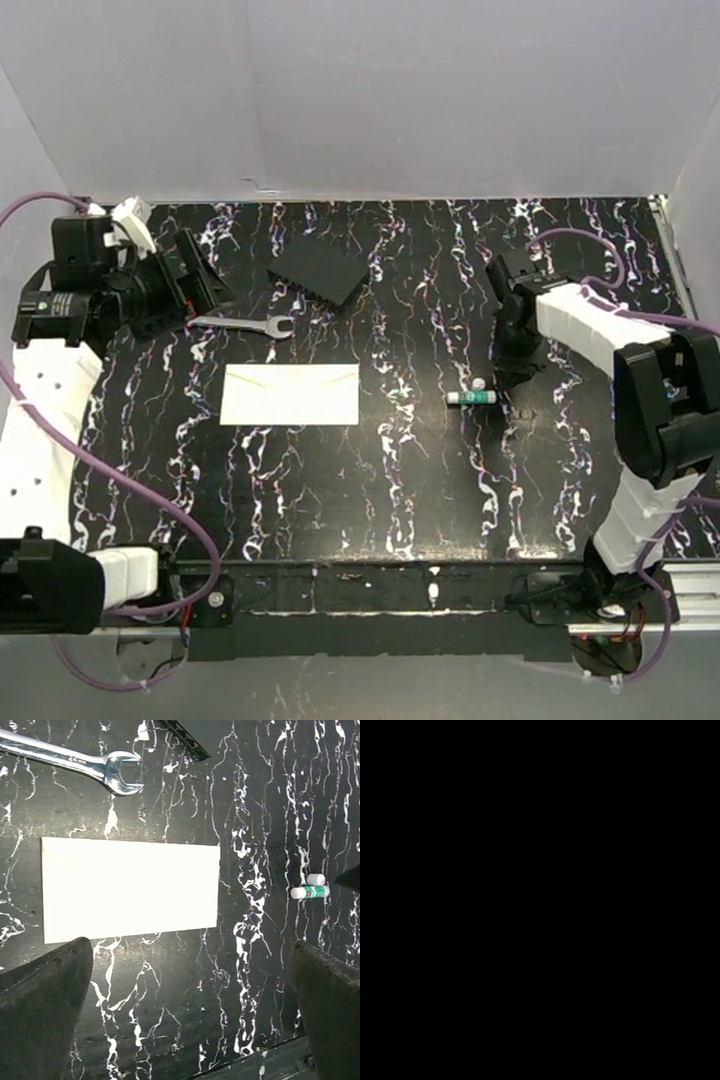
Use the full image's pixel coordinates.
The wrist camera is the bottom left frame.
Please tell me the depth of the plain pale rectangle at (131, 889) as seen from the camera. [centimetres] Around 38.9 cm
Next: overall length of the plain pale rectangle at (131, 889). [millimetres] Around 219 mm
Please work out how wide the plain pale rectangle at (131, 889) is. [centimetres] Around 10.9 cm
